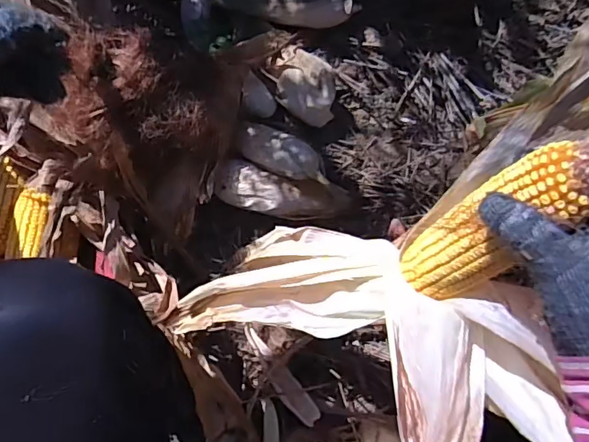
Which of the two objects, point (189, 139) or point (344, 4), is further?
point (344, 4)

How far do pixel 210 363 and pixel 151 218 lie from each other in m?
0.215

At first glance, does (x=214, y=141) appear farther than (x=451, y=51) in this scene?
No

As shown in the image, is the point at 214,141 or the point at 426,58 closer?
the point at 214,141

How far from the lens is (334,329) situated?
1.556 ft

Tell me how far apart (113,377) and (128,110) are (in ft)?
1.181

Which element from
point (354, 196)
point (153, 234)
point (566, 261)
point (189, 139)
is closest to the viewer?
point (566, 261)

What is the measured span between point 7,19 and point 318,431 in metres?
0.665

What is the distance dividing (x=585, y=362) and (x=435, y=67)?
1.927 ft

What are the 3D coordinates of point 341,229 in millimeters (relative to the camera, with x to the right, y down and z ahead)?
(72, 13, 787)

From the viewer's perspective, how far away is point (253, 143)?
0.704 metres

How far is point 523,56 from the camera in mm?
844

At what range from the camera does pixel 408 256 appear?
0.457 meters

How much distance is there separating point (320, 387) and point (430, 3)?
634mm

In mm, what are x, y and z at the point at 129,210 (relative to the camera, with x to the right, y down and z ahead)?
(-232, -15, 682)

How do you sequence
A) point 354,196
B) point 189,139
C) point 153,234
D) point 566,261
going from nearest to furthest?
point 566,261
point 189,139
point 153,234
point 354,196

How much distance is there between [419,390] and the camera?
451mm

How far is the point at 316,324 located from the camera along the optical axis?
476 millimetres

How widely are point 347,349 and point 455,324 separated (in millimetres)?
333

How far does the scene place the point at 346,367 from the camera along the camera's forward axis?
2.462 feet

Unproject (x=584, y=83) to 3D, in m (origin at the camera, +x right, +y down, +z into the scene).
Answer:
(0.277, -0.132, 0.500)

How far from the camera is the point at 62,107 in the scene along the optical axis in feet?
1.811

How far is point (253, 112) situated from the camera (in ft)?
2.424
